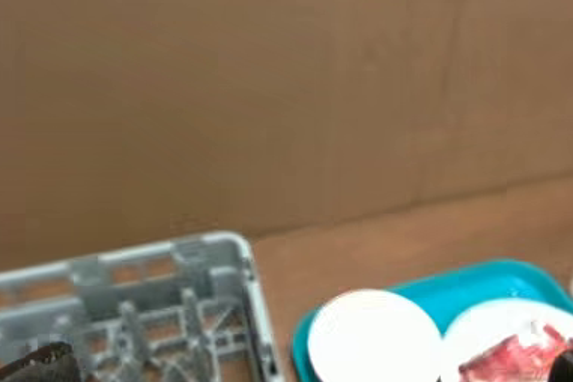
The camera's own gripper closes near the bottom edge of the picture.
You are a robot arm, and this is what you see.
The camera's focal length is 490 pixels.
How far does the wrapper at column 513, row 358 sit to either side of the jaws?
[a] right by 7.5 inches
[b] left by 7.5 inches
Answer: [a]
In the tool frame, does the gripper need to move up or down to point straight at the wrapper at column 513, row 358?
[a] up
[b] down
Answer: [b]
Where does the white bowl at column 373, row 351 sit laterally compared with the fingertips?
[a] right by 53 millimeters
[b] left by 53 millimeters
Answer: [a]
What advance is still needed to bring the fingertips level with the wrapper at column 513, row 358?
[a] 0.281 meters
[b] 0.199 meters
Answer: [a]
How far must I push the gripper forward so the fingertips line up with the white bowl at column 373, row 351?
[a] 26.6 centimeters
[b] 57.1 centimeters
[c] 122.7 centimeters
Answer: [a]
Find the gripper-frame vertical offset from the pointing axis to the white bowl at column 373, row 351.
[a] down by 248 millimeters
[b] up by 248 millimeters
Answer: [a]
